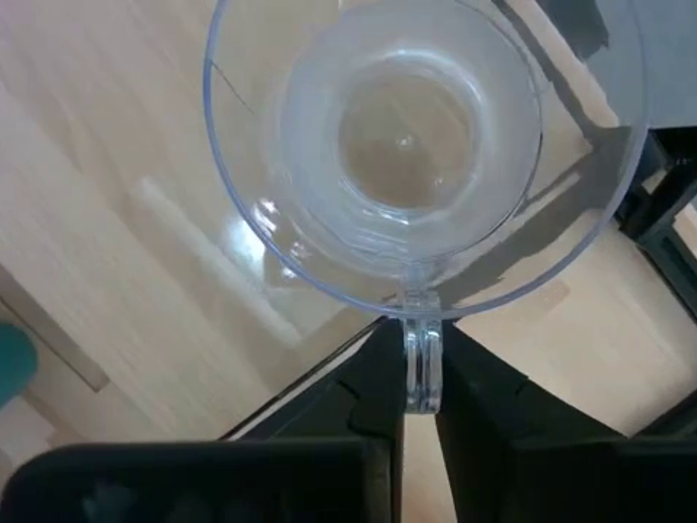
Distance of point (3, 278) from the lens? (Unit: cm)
34.2
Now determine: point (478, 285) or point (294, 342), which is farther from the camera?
point (294, 342)
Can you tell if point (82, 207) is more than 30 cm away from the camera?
no
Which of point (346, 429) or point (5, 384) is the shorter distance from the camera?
point (346, 429)
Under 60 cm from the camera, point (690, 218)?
yes
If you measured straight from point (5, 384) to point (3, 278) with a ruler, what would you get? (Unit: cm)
7.3
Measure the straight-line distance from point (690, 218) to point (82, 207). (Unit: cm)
33.7
